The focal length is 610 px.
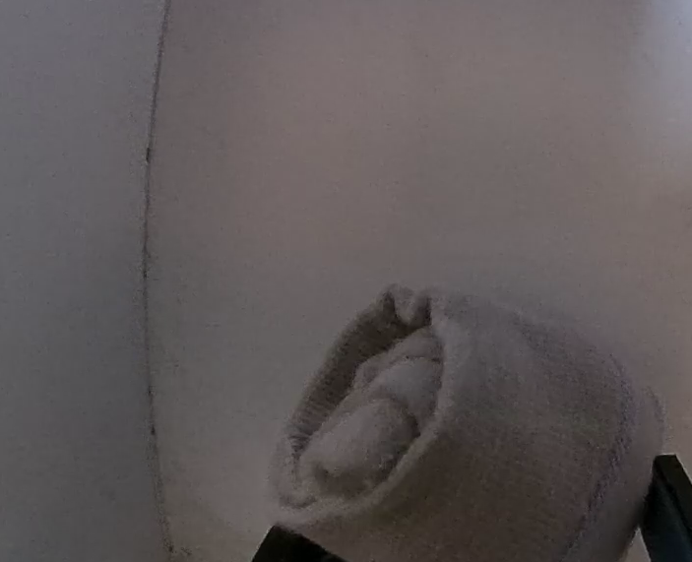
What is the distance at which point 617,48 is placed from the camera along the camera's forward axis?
120 mm

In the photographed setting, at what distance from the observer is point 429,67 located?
0.431ft

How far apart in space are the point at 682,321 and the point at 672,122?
4.7 cm

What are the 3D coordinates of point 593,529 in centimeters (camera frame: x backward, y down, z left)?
(-8.6, 4.0, -3.8)

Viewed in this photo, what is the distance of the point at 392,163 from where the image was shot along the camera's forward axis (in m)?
0.136

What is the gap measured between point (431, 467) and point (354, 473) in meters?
0.011

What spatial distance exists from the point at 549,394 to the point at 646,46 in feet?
0.274

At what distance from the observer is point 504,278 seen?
0.439 ft

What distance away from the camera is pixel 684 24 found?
11.4cm

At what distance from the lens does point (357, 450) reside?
3.38 inches

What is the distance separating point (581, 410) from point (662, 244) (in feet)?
0.176

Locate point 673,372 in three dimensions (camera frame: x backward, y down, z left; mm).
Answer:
(-127, 22, -77)

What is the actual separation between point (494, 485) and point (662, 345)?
7.0 centimetres

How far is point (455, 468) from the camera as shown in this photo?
0.270 feet

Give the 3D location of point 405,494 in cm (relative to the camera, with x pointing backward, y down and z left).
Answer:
(-8.1, 3.0, -0.7)

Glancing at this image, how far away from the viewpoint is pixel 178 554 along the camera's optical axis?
0.176 meters

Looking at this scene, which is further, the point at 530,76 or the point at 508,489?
the point at 530,76

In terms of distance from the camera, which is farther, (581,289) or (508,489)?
(581,289)

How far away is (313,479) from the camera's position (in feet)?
0.288

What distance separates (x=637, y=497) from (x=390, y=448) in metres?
0.046
